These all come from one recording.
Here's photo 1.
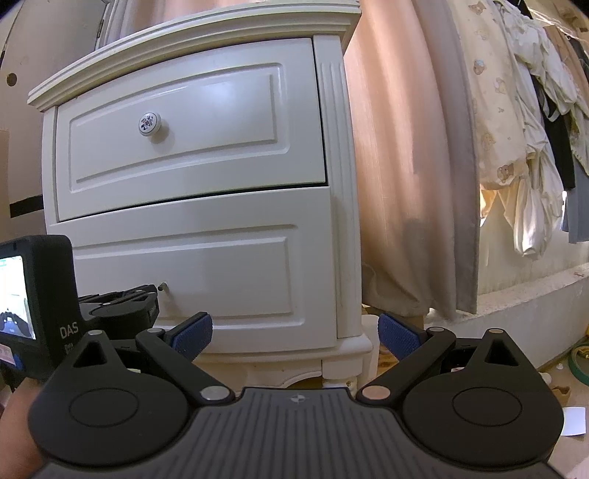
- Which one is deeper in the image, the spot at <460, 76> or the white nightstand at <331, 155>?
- The spot at <460, 76>.
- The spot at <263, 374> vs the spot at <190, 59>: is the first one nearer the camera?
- No.
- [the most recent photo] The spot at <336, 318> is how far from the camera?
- 0.328 meters.
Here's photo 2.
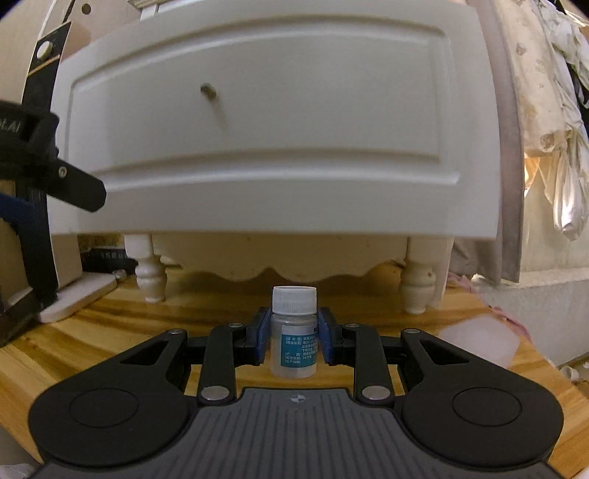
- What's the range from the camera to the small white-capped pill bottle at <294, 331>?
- 0.124 meters.
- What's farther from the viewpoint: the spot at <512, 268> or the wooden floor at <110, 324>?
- The spot at <512, 268>.
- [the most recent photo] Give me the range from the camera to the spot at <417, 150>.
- 0.151 meters.
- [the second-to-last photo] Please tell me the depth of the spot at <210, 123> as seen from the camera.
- 0.279 meters.
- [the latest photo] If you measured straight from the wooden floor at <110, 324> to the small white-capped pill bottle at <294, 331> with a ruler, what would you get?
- 0.342 meters.
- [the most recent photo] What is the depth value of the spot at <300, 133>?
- 0.156 meters.
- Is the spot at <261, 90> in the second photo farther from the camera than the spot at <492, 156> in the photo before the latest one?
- No.
